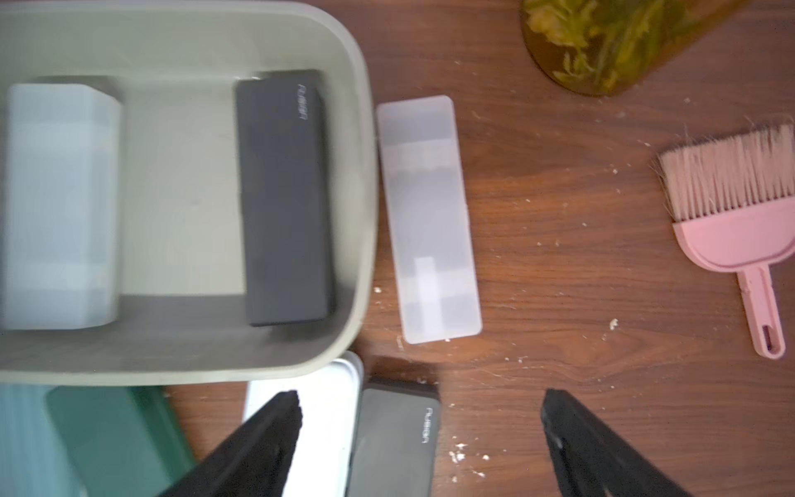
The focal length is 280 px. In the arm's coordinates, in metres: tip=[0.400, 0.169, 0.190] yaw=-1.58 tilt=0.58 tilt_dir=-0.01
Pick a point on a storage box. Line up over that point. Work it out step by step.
Storage box: at (172, 52)
Going straight down, the gripper lands at: (407, 334)
Error right in the picture: about -0.205 m
Error up in the picture: about 0.224 m
Picture right, in the arm's axes = (cos(yaw), sin(yaw)) = (cos(-1.58), sin(-1.58)) = (-0.009, -1.000)
Picture up, in the arm's axes = (-sin(yaw), cos(yaw)) = (1.000, -0.009)
Move = error right * picture right + error up * picture up = -0.205 * (-0.009, -1.000) + 0.224 * (1.000, -0.009) = (0.226, 0.203) m
New position = tip + move = (0.400, 0.169) + (0.226, 0.203) = (0.626, 0.372) m
Distance to move = sqrt(0.226^2 + 0.203^2) = 0.304 m
Lined up to begin with (within 0.02 m)? 0.304 >= 0.02, so no
